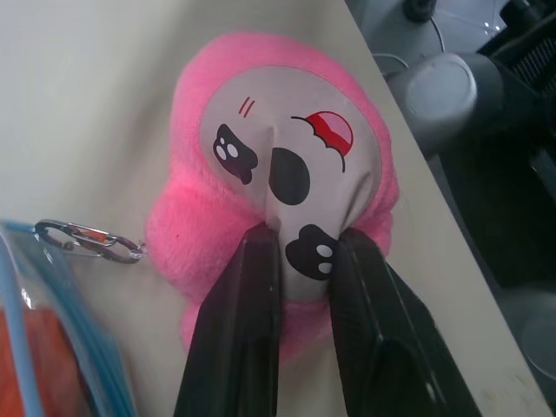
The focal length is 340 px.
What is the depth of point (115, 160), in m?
0.140
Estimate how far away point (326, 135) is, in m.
0.087
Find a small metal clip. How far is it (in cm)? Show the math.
Location: (99, 242)
Endpoints: (86, 255), (93, 228)
Size in the image = √((93 − 86)² + (255 − 228)²) = 28 px
Physical size ≈ 1.1 cm
Depth = focal length × physical size ÷ size in the image = 340 × 1.1 ÷ 28 = 13.4 cm
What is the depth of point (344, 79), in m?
0.098
